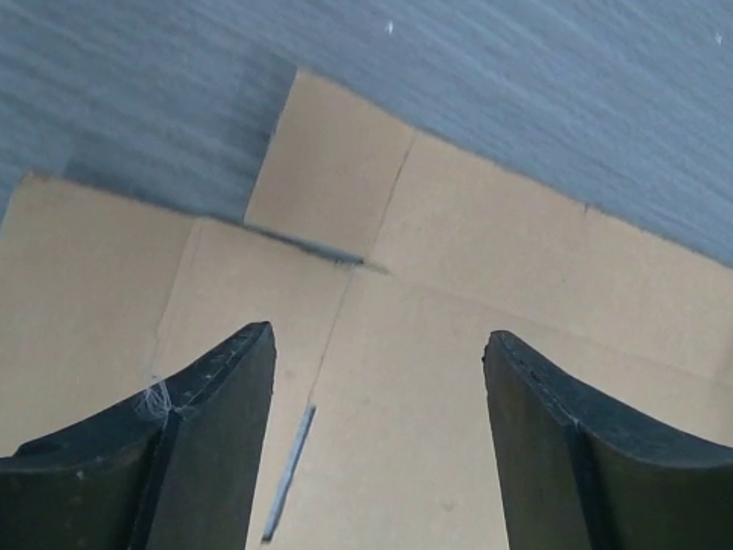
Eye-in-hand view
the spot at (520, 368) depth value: 4 inches
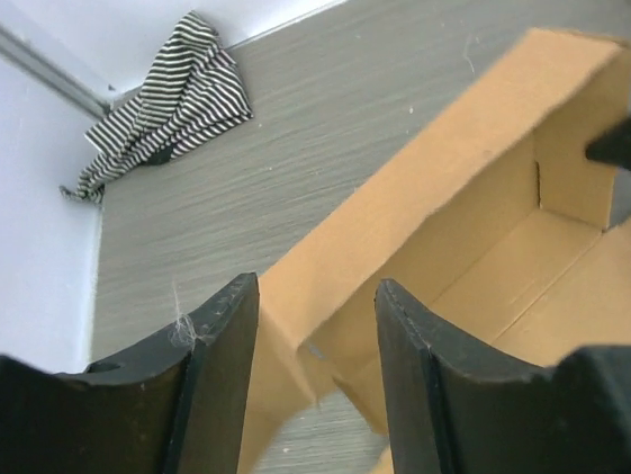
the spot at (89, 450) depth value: 2 inches
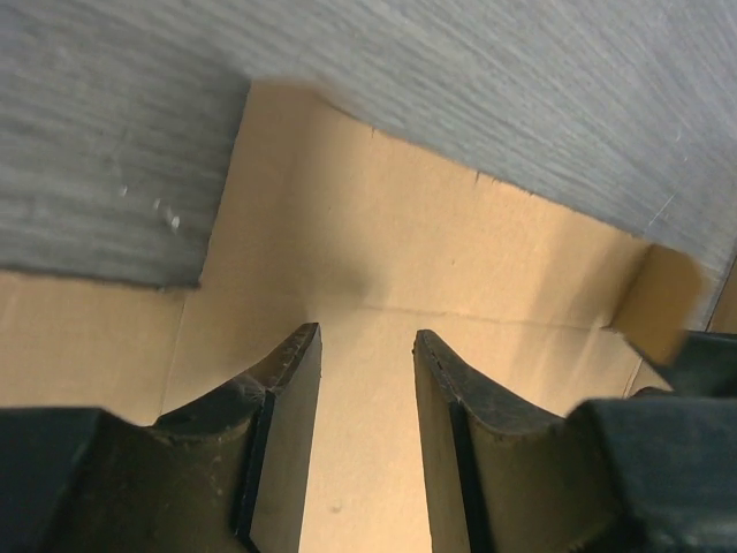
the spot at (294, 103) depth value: 5 inches
